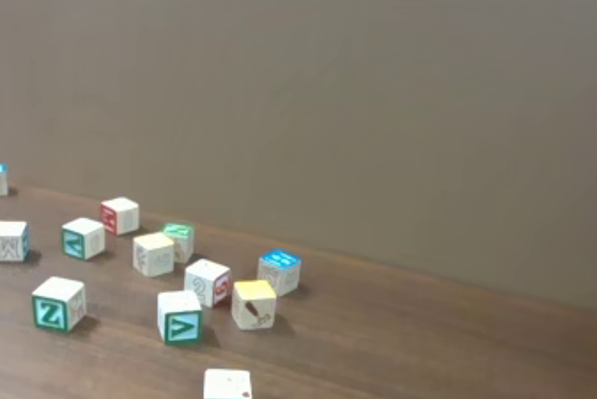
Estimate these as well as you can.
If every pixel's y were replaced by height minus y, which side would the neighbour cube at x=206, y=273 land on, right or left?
Left.
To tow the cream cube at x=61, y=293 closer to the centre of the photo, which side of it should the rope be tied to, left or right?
Right.
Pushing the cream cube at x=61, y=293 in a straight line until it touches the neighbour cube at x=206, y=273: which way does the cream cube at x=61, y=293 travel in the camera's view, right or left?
Right.
